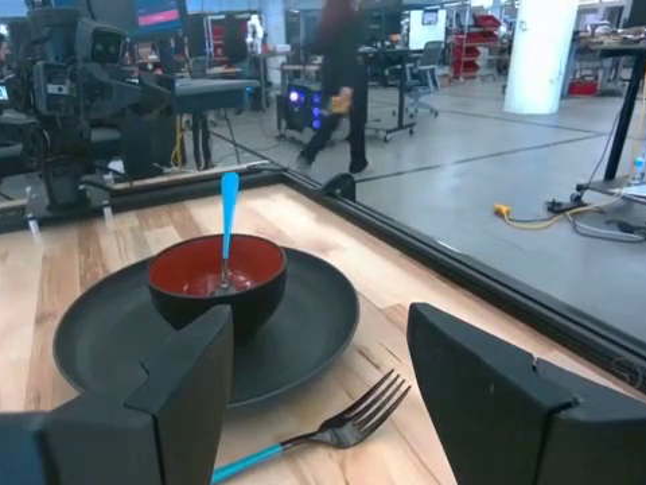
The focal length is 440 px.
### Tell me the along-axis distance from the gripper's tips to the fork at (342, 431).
0.126 meters.

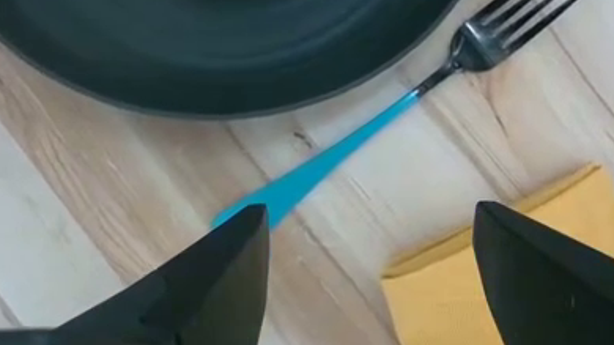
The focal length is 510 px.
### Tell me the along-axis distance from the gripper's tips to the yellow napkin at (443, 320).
0.076 meters.

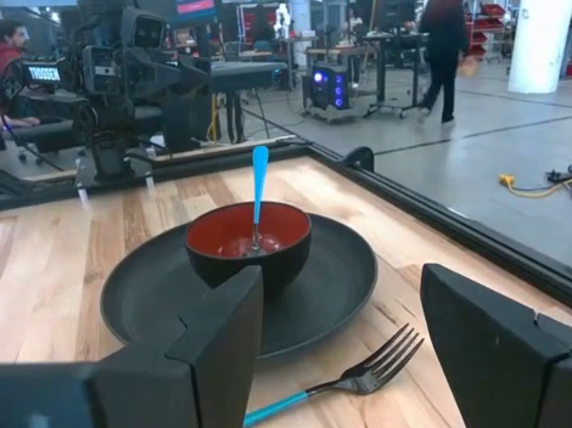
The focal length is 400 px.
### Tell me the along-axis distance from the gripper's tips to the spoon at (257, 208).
0.259 meters.

